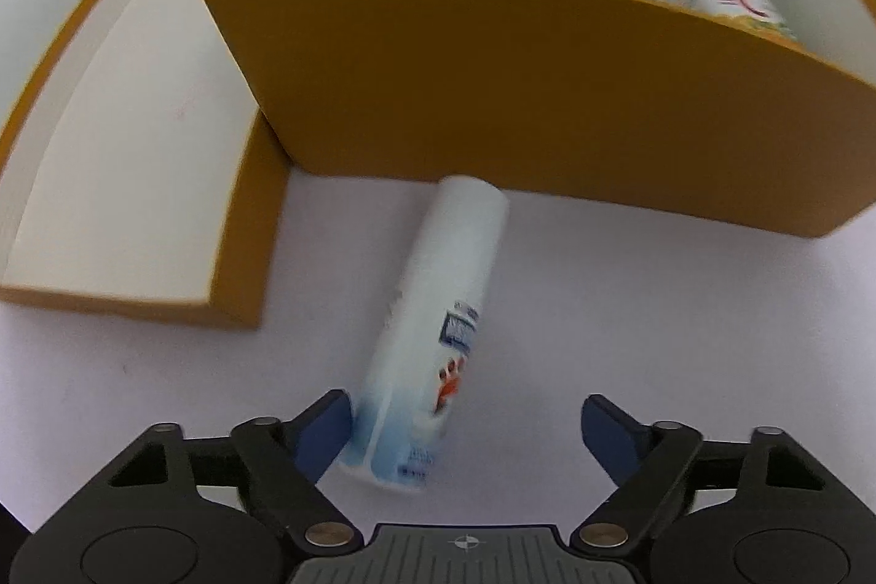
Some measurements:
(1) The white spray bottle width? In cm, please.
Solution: 3.4
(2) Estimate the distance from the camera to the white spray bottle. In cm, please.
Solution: 16.9
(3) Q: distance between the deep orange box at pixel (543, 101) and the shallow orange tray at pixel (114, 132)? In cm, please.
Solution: 28.8
